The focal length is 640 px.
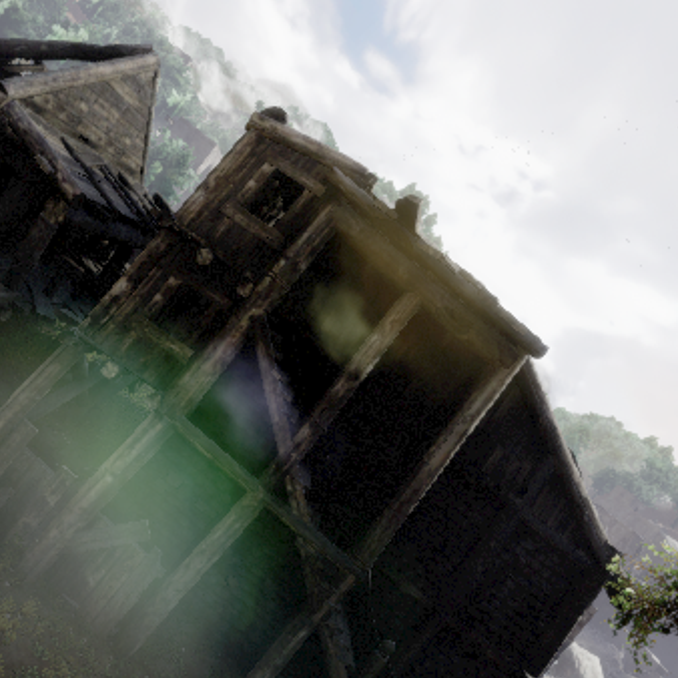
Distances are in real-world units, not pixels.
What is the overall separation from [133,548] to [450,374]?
765 centimetres

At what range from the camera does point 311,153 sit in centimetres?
1243

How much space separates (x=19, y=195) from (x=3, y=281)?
3.39 metres

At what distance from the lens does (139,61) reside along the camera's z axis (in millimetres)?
16652

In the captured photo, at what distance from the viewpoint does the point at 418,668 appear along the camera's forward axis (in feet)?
47.1

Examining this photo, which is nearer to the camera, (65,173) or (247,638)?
(65,173)

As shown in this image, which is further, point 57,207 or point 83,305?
point 83,305

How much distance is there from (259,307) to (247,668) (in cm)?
828

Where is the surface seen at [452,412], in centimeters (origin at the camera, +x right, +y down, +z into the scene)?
(248, 164, 1448)

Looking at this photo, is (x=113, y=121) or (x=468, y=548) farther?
(x=113, y=121)

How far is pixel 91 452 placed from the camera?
16323 millimetres

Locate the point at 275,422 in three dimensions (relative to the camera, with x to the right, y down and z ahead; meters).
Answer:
(-1.25, 1.60, 12.20)

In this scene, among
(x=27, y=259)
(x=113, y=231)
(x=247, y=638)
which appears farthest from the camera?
(x=113, y=231)

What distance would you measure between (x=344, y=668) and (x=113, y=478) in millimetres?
5732

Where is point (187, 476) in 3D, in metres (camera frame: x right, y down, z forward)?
(-3.46, 3.10, 14.23)

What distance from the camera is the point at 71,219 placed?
1369 cm

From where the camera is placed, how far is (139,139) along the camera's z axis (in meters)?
19.5

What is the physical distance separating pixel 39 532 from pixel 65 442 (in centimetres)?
427

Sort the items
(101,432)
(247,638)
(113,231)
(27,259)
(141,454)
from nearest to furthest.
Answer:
(141,454), (27,259), (247,638), (113,231), (101,432)

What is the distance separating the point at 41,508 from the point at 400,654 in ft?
27.5

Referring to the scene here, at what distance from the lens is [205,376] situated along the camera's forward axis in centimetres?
1207

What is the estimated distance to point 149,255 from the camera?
40.0ft

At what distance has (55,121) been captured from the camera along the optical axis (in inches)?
609
